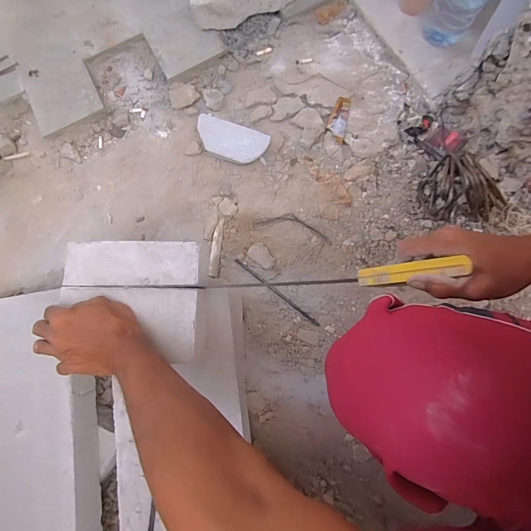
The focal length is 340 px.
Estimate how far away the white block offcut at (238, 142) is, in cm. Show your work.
Opposite edges: (196, 126), (266, 150)
Real size ≈ 15.6 cm
Size in pixels = √((266 − 196)² + (150 − 126)²) = 74 px
Depth = focal length × real size ÷ size in pixels = 340 × 15.6 ÷ 74 = 71.7 cm
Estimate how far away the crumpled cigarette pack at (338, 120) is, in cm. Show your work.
Opposite edges: (345, 97), (338, 142)
Real size ≈ 9.7 cm
Size in pixels = √((345 − 338)² + (142 − 97)²) = 46 px
Depth = focal length × real size ÷ size in pixels = 340 × 9.7 ÷ 46 = 71.7 cm
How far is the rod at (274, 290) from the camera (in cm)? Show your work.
Opposite edges: (236, 259), (319, 324)
Real size ≈ 20.7 cm
Size in pixels = √((319 − 236)² + (324 − 259)²) = 105 px
Depth = focal length × real size ÷ size in pixels = 340 × 20.7 ÷ 105 = 67.0 cm
